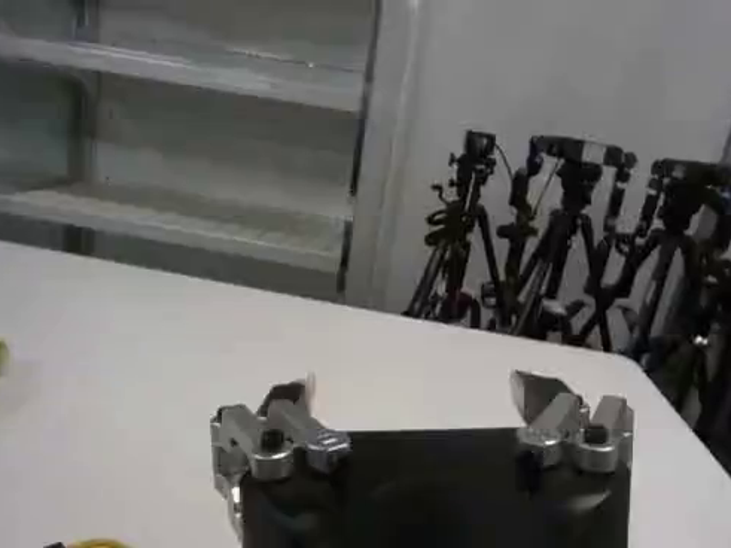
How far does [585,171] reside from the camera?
1.148 metres

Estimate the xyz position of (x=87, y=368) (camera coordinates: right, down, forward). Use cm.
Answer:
(-25.1, 8.6, 46.5)

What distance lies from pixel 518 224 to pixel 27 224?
1.416 metres

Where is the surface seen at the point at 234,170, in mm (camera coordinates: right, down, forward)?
(-390, -310, 1523)

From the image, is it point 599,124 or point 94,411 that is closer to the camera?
point 94,411

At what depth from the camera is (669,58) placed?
1419mm

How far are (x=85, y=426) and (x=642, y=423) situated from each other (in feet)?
1.668

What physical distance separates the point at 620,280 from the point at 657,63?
68.4cm

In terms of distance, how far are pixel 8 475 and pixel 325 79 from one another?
129.3 centimetres

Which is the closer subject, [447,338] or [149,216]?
[447,338]

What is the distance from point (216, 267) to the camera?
1.572m

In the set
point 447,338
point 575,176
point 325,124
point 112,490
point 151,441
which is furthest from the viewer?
point 325,124

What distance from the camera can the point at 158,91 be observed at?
1.507 m

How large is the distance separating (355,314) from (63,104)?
4.305 feet

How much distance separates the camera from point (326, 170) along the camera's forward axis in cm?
147.5

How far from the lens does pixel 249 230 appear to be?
1300mm

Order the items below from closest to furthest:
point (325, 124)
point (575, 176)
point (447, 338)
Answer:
1. point (447, 338)
2. point (575, 176)
3. point (325, 124)

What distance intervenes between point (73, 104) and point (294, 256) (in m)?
0.912

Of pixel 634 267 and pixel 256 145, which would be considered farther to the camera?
pixel 256 145

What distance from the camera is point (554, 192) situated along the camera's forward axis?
143.7cm

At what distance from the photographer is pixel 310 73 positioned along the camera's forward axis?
1.436m

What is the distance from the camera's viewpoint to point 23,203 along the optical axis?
125.4 centimetres

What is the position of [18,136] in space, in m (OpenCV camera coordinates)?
(-0.937, -0.372, 1.415)
